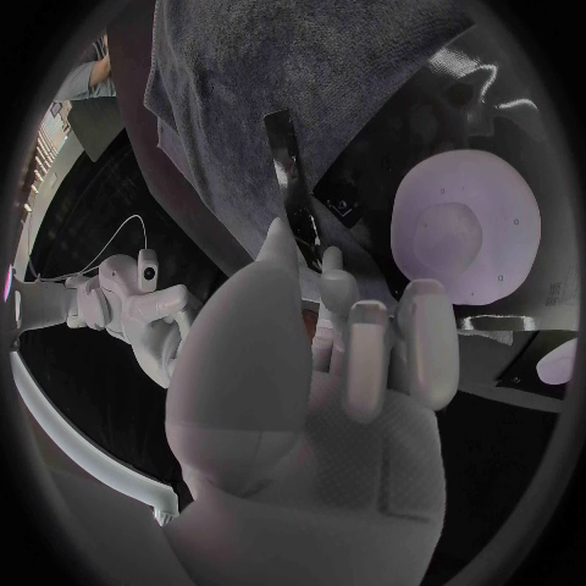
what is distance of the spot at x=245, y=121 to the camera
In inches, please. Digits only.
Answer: 3.3
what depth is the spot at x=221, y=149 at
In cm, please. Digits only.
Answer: 11.3
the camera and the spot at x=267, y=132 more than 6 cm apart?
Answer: Yep
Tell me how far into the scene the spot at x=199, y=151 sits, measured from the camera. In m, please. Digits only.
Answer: 0.125
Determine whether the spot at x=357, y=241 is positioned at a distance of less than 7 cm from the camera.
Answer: Nope
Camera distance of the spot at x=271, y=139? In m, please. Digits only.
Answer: 0.077
